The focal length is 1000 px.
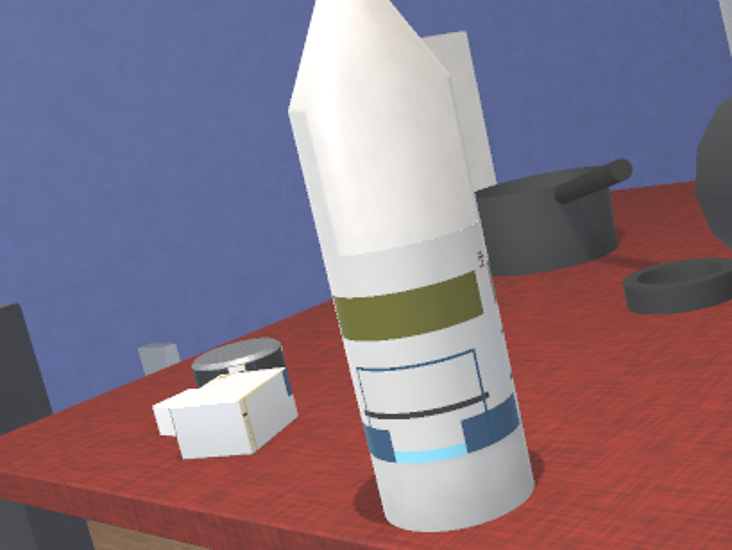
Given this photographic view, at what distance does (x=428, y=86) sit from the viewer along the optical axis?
499 mm

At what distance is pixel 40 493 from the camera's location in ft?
2.65

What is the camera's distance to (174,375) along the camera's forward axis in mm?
1055

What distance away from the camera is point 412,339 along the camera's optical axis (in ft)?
1.67

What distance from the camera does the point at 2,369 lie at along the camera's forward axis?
1.77 meters

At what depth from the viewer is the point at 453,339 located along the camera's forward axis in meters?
0.51

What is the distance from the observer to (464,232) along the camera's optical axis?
514 millimetres

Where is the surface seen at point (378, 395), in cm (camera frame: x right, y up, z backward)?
(0.7, -6.4, -52.6)

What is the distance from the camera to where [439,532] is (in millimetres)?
527

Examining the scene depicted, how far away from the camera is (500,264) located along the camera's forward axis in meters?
1.17
